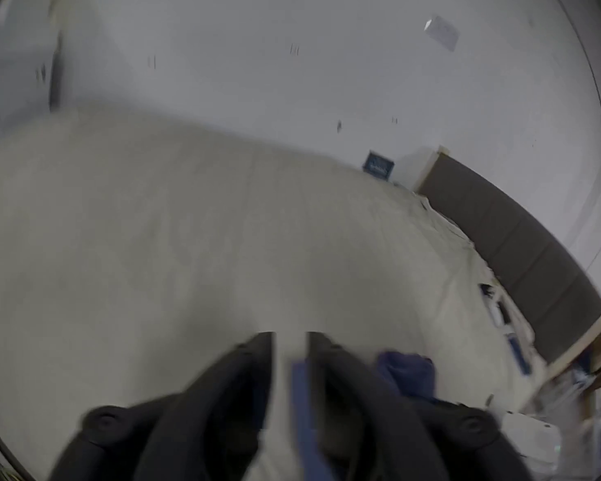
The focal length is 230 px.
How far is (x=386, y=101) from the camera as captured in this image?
99.1 cm

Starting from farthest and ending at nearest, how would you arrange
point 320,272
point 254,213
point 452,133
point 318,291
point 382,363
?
1. point 452,133
2. point 254,213
3. point 320,272
4. point 318,291
5. point 382,363

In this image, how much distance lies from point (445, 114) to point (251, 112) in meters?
1.079

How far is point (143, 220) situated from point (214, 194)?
16.8cm

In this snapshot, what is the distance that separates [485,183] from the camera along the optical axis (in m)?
0.794

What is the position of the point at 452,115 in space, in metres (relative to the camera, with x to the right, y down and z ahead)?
(0.907, -0.725, 1.043)

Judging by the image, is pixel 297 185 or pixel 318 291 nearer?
pixel 318 291

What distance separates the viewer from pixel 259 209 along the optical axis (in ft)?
1.565

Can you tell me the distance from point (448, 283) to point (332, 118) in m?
0.896

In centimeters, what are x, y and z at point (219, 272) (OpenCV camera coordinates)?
(-11.4, 4.6, 31.2)

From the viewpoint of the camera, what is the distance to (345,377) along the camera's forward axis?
7.1 cm

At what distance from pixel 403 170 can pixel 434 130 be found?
1.025 ft

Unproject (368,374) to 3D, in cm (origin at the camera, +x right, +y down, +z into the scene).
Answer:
(2.4, 4.8, 7.1)

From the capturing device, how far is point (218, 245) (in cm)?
35.2

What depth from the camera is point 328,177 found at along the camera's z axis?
0.834 m

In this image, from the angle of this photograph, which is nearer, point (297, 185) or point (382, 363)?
point (382, 363)

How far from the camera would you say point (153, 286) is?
0.248 meters

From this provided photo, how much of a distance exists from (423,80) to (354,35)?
1.421ft

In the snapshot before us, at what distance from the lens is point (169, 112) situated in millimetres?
882

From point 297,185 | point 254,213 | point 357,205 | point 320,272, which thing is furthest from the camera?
point 357,205

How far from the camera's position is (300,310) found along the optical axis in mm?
321

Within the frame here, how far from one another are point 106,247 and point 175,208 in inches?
5.81

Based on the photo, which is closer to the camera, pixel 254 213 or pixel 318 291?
pixel 318 291
